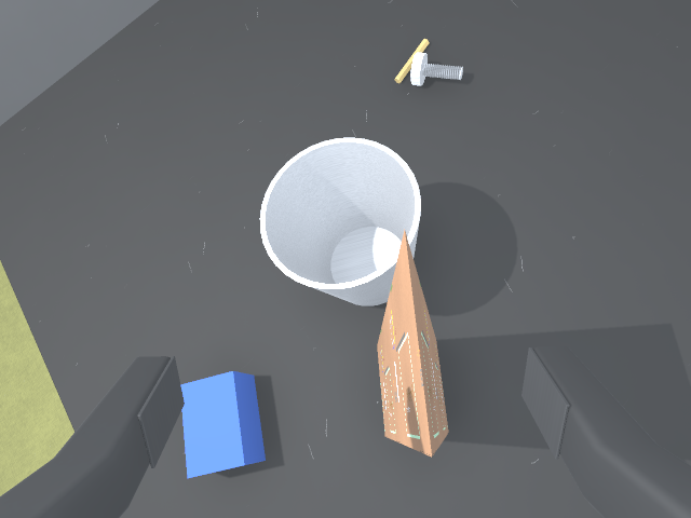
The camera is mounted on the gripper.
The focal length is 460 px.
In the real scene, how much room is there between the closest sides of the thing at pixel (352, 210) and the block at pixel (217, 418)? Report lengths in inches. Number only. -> 3.0
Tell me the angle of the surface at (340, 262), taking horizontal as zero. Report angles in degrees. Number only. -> 0
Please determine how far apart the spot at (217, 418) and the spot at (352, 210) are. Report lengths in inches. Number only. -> 6.3
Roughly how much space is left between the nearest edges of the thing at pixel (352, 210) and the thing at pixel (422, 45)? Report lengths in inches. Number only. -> 4.8
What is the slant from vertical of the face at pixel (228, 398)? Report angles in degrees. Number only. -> 90
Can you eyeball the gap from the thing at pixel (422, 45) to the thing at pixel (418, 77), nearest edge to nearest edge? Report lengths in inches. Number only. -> 0.2
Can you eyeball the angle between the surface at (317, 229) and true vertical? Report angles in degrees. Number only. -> 8
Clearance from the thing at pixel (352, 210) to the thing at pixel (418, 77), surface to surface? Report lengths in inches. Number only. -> 4.5
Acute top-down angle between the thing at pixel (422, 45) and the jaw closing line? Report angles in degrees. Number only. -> 53
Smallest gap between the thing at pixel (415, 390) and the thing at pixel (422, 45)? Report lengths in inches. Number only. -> 8.2
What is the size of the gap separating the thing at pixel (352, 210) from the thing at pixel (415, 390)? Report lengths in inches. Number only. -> 0.7
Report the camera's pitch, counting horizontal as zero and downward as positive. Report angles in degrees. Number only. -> 67
